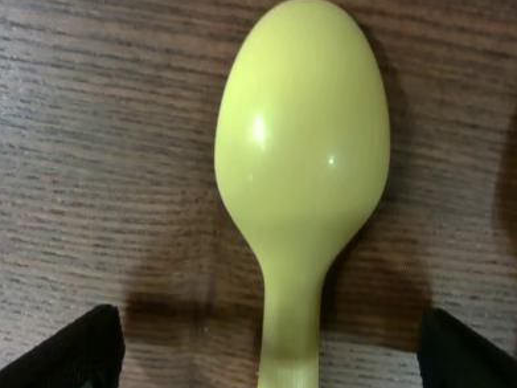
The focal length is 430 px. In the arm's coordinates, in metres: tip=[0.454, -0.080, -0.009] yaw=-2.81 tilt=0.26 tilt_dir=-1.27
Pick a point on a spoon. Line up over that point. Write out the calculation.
Spoon: at (302, 137)
Going straight down, the gripper lands at: (268, 328)
Gap right in the image ~ 0.006 m
Gap up in the image ~ 0.043 m
Image right, in the arm's axes = (cos(yaw), sin(yaw)) = (cos(-2.81), sin(-2.81)) = (-0.946, -0.326)
Image up, in the arm's axes = (-sin(yaw), cos(yaw)) = (0.326, -0.946)
Move = gap right * image right + gap up * image up = 0.006 * (-0.946, -0.326) + 0.043 * (0.326, -0.946) = (0.008, -0.043) m
New position = tip + move = (0.454, -0.080) + (0.008, -0.043) = (0.462, -0.123) m
Length of the move = sqrt(0.008**2 + (-0.043)**2) = 0.044 m
Lined up before moving (within 0.02 m)? 0.044 >= 0.02, so no
